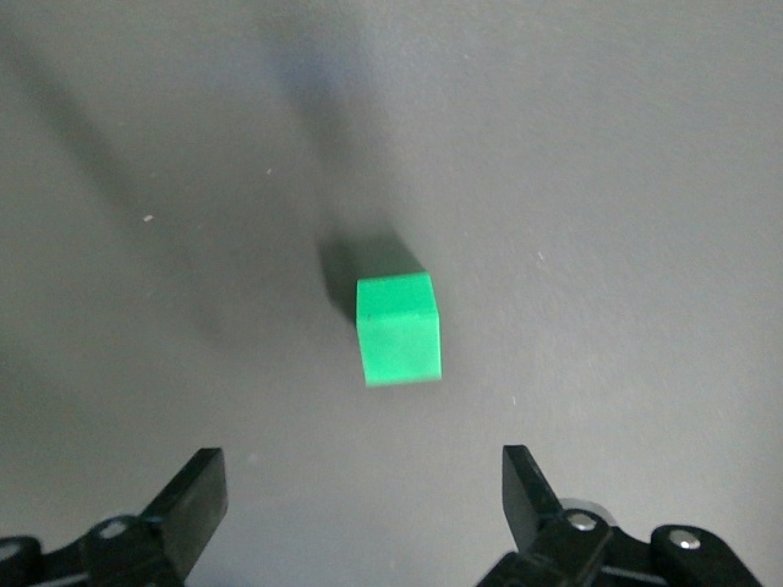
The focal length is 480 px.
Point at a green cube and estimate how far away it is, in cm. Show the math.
Pixel: (398, 321)
Opposite edges: (392, 277), (404, 381)
Span in the image = sqrt((404 - 392)^2 + (381 - 277)^2) = 105 px
Actual span ≈ 4.9 cm
Depth = focal length * actual span / span in the image = 480 * 4.9 / 105 = 22.4 cm
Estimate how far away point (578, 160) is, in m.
0.21
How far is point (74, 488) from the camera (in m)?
0.30
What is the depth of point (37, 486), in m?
0.29
